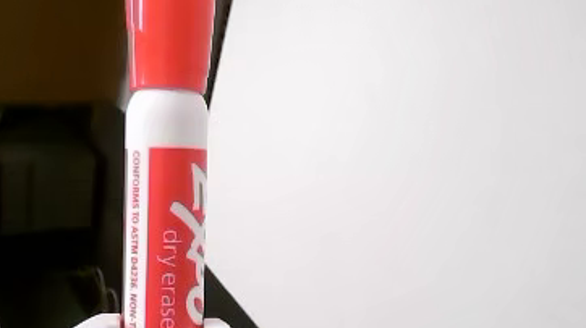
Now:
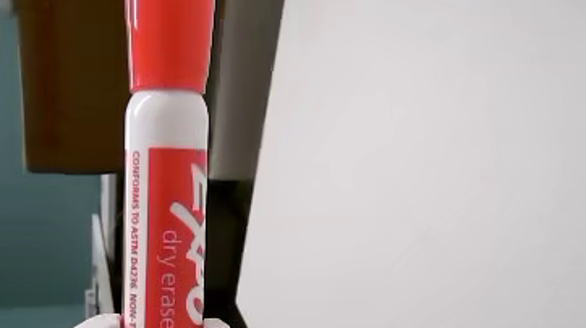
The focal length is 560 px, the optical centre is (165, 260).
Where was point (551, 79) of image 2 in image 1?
[576, 15]
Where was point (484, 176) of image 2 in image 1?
[504, 98]
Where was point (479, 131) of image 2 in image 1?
[500, 59]
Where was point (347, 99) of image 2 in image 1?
[336, 29]
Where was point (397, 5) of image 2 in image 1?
out of view
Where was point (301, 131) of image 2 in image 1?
[272, 61]
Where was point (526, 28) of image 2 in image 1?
out of view
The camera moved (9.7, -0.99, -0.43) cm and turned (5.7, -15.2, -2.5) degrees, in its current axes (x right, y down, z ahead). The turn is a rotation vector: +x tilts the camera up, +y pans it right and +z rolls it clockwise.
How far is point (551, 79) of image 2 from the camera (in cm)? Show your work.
In image 1: (576, 15)
Lens distortion: small
With the camera's turn undone = (576, 15) rotated by (-5.7, 15.2, 2.5) degrees = (853, 45)
Shift in x = 853 - 551 = 302 px
Pixels from centre = 853 - 165 = 688 px
Depth = (focal length * move right - pixels from centre * move ahead) / shift = (560 * 9.7 - 688 * (-0.43)) / 302 = (5432 - (-295.84)) / 302 = 5727.84 / 302 = 19.0 cm
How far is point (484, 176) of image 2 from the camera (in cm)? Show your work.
In image 1: (504, 98)
Lens distortion: small
With the camera's turn undone = (504, 98) rotated by (-5.7, 15.2, 2.5) degrees = (747, 148)
Shift in x = 747 - 484 = 263 px
Pixels from centre = 747 - 165 = 582 px
Depth = (focal length * move right - pixels from centre * move ahead) / shift = (560 * 9.7 - 582 * (-0.43)) / 263 = (5432 - (-250.26)) / 263 = 5682.26 / 263 = 21.6 cm
